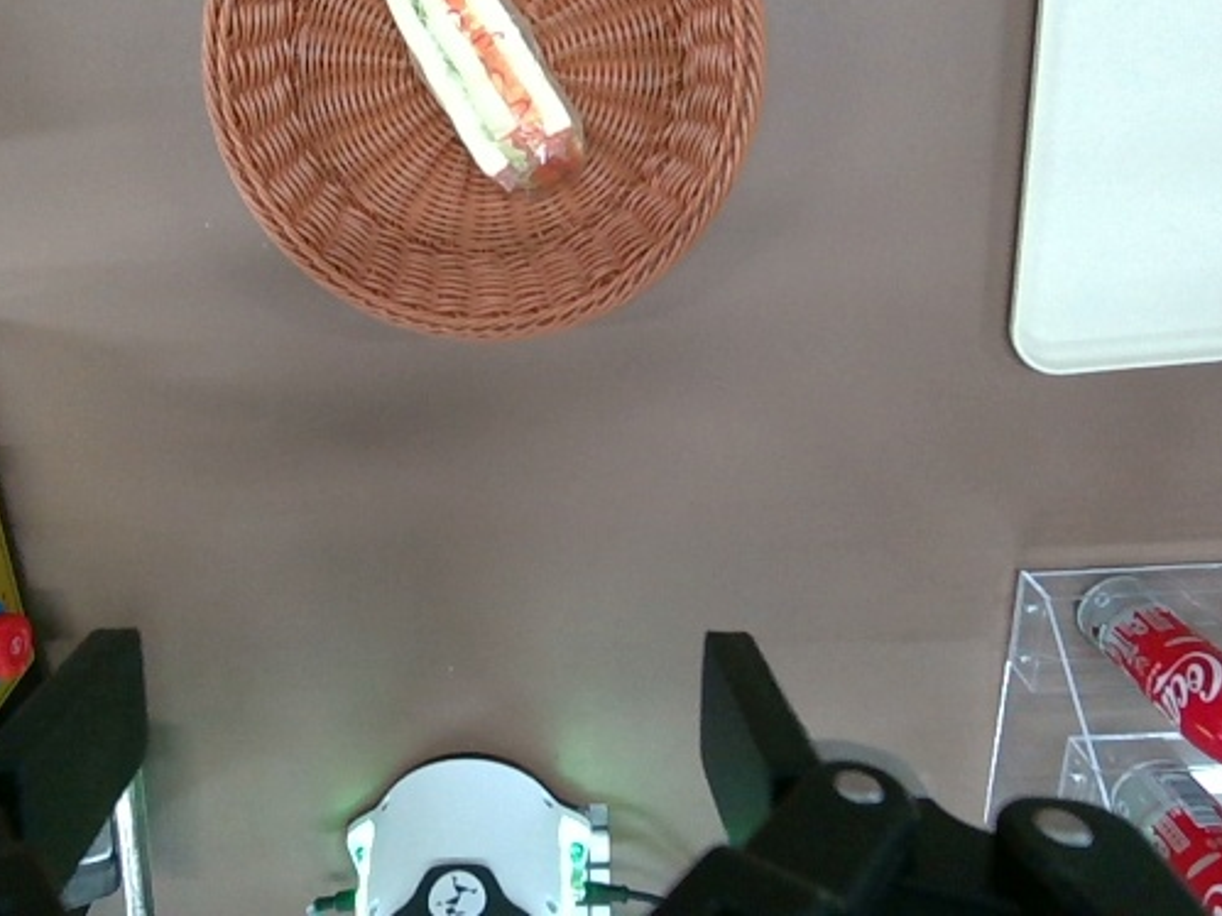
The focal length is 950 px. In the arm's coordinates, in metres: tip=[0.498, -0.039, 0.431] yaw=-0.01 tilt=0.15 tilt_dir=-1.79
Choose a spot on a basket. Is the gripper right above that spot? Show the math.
Basket: pixel (655, 47)
Where the gripper would land: (497, 213)
Error right in the image ~ 0.089 m
Error up in the image ~ 0.093 m
Image right, in the arm's axes = (cos(yaw), sin(yaw)) = (cos(-0.01), sin(-0.01)) = (1.000, -0.010)
Image up, in the arm's axes = (-sin(yaw), cos(yaw)) = (0.010, 1.000)
Move = error right * image right + error up * image up = 0.089 * (1.000, -0.010) + 0.093 * (0.010, 1.000) = (0.090, 0.092) m
New position = tip + move = (0.498, -0.039) + (0.090, 0.092) = (0.588, 0.053) m
Length of the move = sqrt(0.090**2 + 0.092**2) = 0.129 m
Lined up (within 0.02 m)? 0.129 >= 0.02, so no
